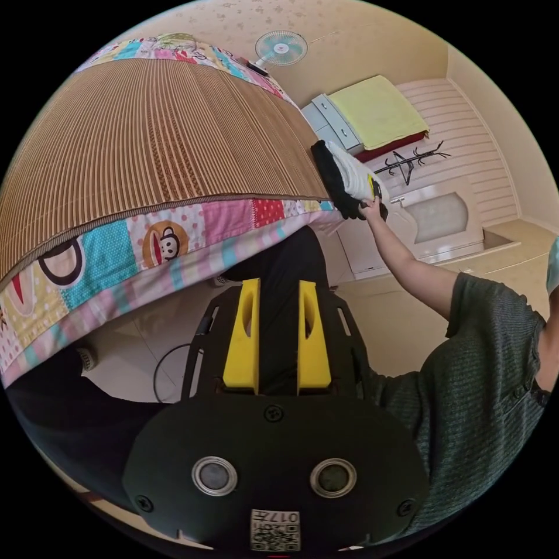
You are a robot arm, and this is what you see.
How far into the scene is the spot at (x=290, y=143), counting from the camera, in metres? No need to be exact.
0.55 m

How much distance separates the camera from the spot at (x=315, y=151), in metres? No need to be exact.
0.66 m

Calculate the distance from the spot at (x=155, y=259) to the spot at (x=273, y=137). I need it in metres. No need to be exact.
0.58 m

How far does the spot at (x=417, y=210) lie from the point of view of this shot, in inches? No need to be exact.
65 in

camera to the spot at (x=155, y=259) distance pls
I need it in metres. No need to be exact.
0.20 m

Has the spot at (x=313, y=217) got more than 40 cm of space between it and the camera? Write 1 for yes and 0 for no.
1

